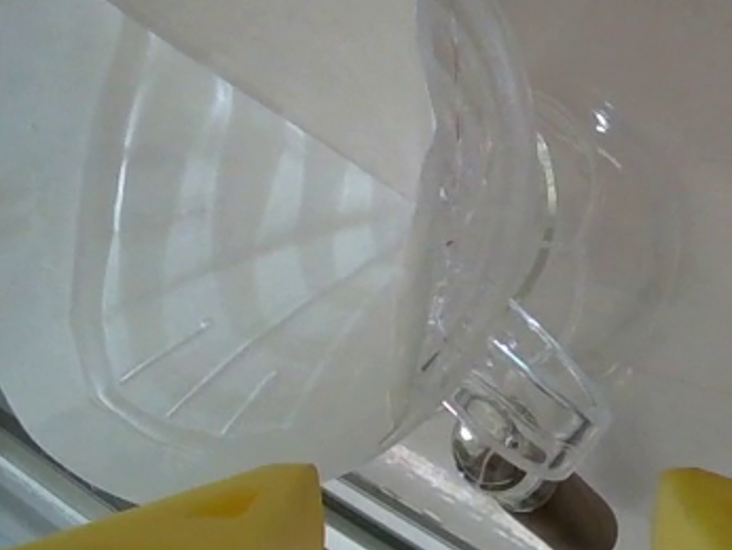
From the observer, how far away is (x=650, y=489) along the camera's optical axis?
289 mm

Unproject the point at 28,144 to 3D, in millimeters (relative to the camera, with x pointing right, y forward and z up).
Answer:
(-59, 152, 23)

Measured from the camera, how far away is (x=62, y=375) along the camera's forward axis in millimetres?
159

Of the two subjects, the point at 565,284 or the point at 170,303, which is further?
the point at 565,284

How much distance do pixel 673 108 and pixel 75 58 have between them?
214 millimetres

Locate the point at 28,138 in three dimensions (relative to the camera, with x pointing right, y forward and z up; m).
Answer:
(-0.059, 0.152, 0.024)

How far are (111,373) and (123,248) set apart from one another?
0.023m

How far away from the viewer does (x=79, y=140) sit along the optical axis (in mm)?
154

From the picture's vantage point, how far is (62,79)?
0.154 meters

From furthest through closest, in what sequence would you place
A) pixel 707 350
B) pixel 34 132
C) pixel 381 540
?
pixel 381 540
pixel 707 350
pixel 34 132

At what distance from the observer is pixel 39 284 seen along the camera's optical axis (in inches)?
6.15

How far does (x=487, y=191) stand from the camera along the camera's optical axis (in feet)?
0.420

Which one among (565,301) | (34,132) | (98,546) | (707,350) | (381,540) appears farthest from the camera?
(381,540)

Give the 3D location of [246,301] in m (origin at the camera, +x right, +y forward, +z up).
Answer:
(-0.022, 0.162, -0.005)

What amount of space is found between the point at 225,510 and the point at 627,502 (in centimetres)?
24.1

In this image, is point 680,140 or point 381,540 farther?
point 381,540

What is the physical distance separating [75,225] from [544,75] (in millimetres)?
210

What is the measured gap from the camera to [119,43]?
15.5cm

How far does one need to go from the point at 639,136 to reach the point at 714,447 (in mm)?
114

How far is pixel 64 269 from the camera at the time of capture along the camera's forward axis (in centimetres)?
15.5

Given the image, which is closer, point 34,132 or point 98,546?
point 98,546

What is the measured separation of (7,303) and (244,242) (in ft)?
0.139

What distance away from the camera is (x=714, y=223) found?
0.924 ft
